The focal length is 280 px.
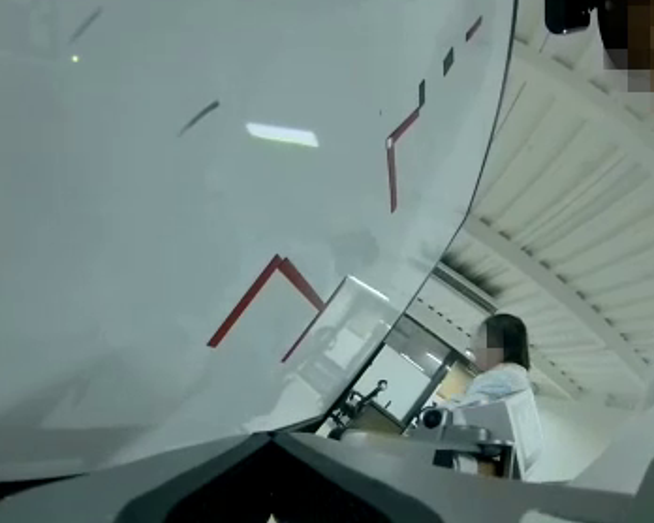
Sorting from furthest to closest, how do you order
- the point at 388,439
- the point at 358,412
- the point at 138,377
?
the point at 358,412 → the point at 388,439 → the point at 138,377

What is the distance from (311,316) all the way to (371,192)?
142mm

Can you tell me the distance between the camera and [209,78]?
0.317 ft

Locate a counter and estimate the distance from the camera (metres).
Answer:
(474, 439), 0.186 metres

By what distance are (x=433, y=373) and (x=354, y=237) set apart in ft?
16.509

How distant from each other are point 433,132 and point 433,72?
8.6cm

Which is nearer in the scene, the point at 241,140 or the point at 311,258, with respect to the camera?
the point at 241,140

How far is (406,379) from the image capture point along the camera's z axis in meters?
4.588

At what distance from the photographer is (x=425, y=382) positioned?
4.540 m

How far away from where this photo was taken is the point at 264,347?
24.9 centimetres

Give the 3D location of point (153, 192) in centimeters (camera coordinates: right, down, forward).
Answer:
(-6.8, -3.0, 10.0)

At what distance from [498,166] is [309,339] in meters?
2.579

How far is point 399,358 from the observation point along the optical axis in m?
4.655

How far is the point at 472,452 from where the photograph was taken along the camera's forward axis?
0.550ft

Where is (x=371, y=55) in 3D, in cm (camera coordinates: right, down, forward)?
(3.3, -13.5, 17.0)

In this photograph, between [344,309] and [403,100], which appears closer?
[403,100]

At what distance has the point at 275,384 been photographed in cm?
32.8

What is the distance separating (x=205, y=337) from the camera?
0.170 meters
